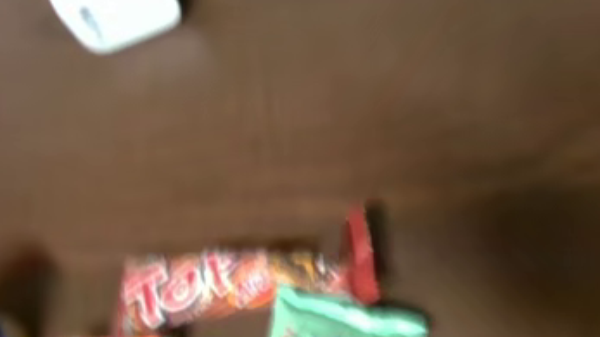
front-most of point (x=151, y=192), point (x=118, y=57) = point (x=151, y=192)
point (x=201, y=165) range from camera (cm) = 38
point (x=201, y=165) to point (x=118, y=57) straight line (cm) = 13
Euclidean point (x=6, y=78)–point (x=151, y=192) (cm) = 20
point (x=6, y=78) vs point (x=329, y=260) nearer camera = point (x=329, y=260)
point (x=571, y=133) distance from lens (cm) = 31
measured distance point (x=538, y=222) to point (x=571, y=133) (cm) = 6
